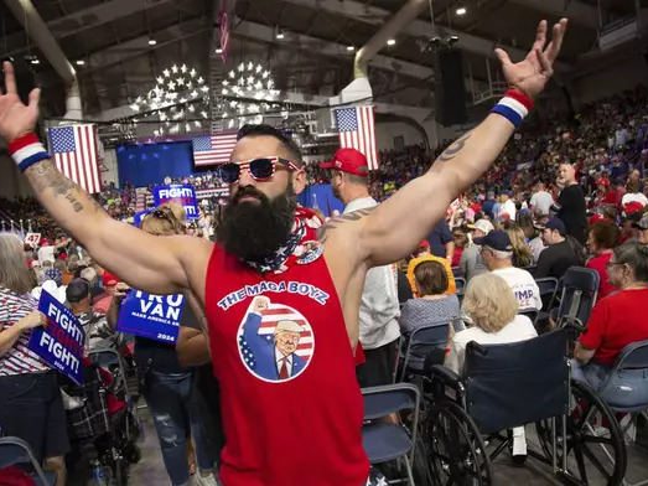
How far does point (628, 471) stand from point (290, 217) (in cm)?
287

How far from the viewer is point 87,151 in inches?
532

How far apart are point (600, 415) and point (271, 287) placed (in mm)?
2740

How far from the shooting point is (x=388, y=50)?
20.9m

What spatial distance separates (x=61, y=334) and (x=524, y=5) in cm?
1586

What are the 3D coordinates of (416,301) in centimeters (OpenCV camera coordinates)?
(61, 39, 369)

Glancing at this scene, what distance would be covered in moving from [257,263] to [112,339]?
295 centimetres

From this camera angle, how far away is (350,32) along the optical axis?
19736 mm

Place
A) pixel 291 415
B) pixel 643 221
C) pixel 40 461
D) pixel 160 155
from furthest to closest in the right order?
pixel 160 155
pixel 643 221
pixel 40 461
pixel 291 415

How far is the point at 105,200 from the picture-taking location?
2125 cm

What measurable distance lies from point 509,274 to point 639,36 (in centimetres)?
1348

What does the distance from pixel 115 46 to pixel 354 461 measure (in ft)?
69.2

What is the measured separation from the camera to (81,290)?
3995 mm

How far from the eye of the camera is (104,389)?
318 centimetres

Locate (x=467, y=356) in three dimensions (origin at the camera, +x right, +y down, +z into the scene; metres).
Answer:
(0.71, 0.56, 2.77)

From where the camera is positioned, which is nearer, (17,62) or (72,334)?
(72,334)

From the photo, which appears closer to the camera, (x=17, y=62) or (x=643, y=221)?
(x=643, y=221)

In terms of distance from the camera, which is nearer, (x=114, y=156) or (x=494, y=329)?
(x=494, y=329)

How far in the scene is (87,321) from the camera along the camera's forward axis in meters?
4.02

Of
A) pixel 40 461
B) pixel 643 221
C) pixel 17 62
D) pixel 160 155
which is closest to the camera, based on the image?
pixel 40 461

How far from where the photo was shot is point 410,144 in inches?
1048

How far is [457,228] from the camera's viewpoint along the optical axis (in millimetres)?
7142

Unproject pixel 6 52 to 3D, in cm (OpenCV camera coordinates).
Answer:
(-863, -518, 1463)
